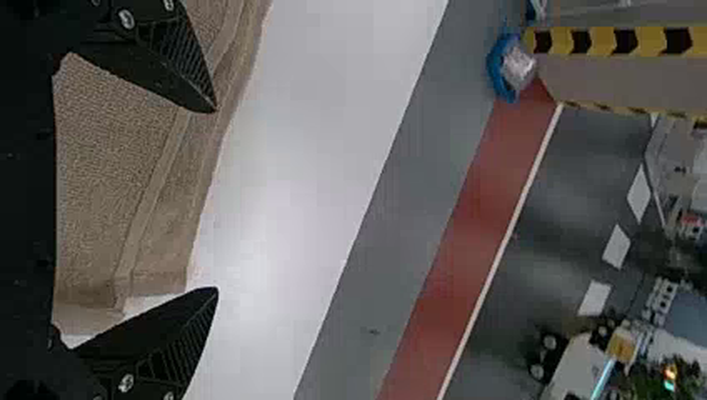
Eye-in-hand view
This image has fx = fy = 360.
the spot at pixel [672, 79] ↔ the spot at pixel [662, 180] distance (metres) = 6.2
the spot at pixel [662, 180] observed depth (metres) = 6.5
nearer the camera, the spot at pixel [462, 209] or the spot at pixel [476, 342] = spot at pixel [462, 209]
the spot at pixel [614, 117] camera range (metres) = 3.7
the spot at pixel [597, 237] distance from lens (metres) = 4.9
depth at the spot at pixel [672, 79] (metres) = 1.7
